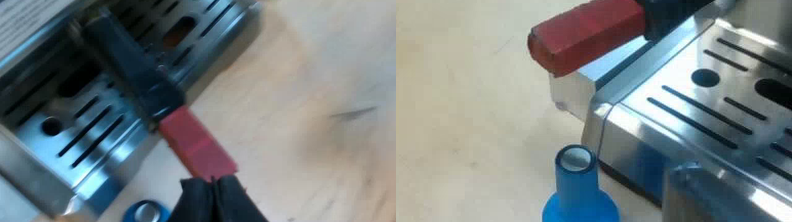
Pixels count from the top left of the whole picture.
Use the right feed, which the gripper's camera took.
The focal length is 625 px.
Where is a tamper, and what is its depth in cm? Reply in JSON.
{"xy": [579, 218], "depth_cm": 39.2}
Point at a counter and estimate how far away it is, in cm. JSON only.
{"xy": [405, 99], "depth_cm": 53.5}
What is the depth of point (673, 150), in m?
0.388
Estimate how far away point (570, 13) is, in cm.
27.1
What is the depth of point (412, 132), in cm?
50.4
